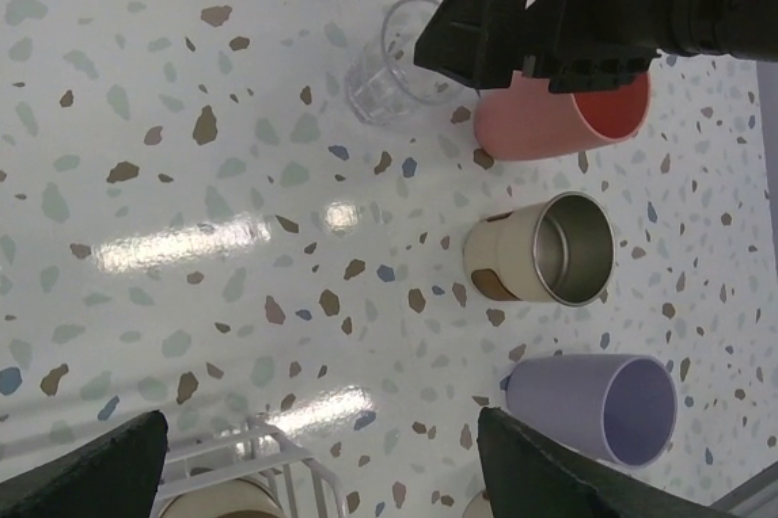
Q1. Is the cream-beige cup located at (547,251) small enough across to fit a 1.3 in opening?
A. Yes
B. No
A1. B

